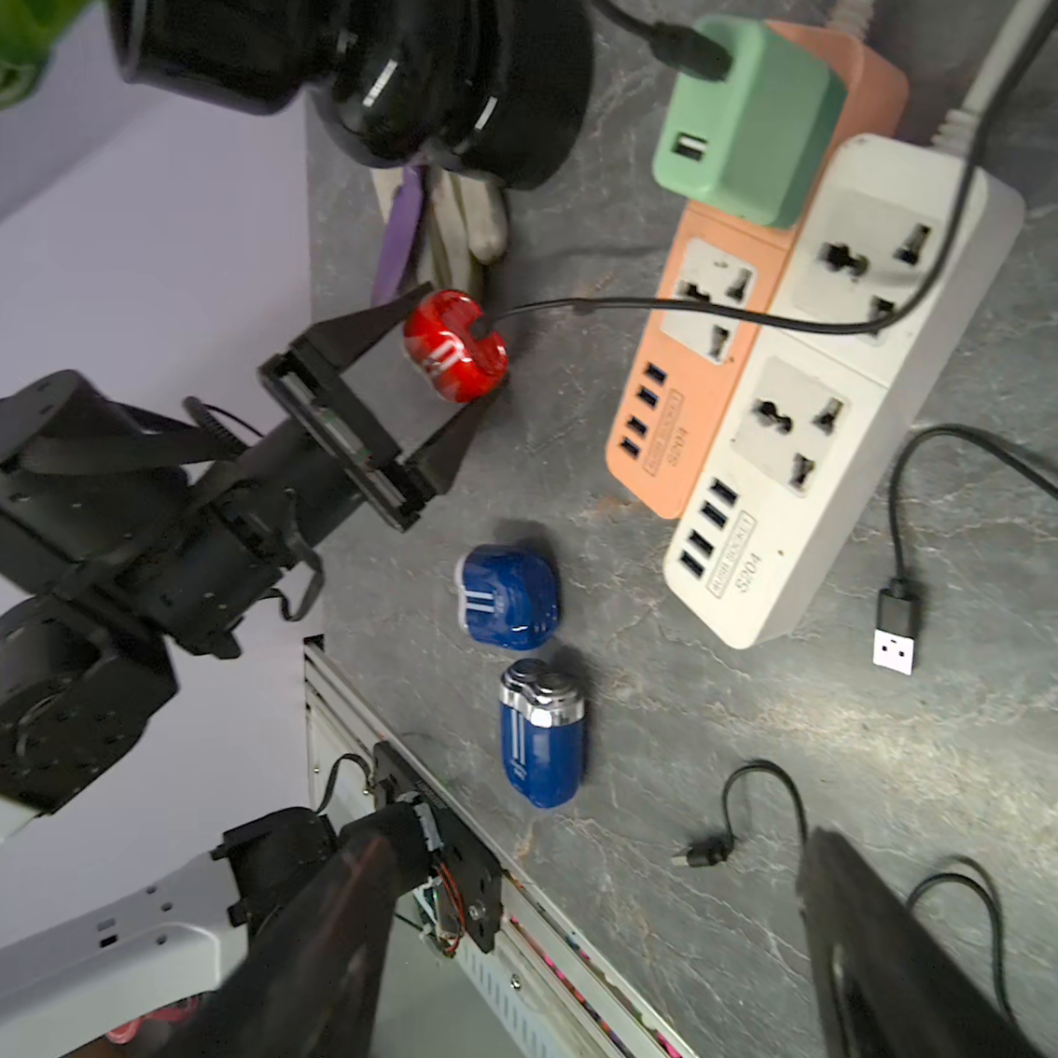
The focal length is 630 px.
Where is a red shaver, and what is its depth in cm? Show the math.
Pixel: (457, 347)
Edges: (422, 301), (487, 392)
Size in the image = sqrt((487 - 422)^2 + (392 - 301)^2) = 112 px
Actual size ≈ 5.7 cm
Depth = focal length * actual size / size in the image = 630 * 5.7 / 112 = 32.1 cm
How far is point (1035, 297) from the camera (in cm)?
18.0
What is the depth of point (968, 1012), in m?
0.065
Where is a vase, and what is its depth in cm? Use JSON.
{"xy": [429, 58], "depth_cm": 25.5}
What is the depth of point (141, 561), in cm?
26.6
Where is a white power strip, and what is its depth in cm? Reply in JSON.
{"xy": [844, 426], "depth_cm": 19.4}
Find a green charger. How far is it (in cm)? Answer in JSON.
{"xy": [751, 128], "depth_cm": 17.0}
